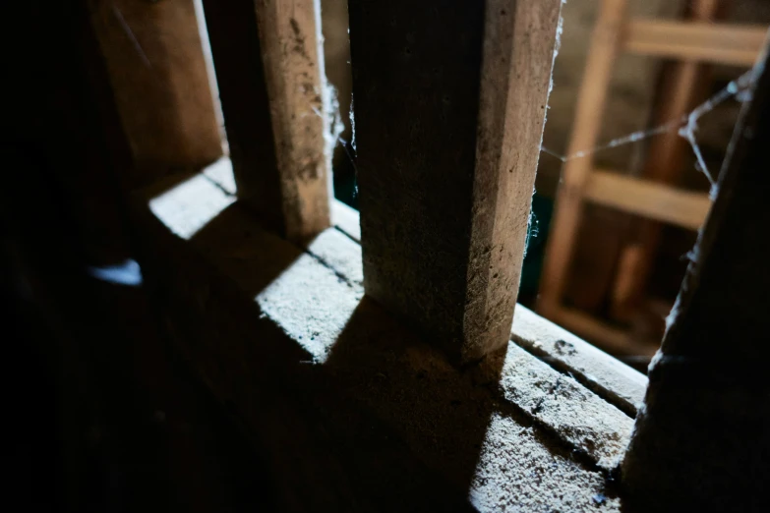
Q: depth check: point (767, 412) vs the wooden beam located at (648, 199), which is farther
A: wooden beam located at (648, 199)
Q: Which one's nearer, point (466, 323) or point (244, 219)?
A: point (466, 323)
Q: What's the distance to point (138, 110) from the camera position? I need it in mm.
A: 782
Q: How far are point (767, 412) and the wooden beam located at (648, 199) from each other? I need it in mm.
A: 1034
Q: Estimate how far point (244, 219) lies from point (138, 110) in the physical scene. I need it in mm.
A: 237
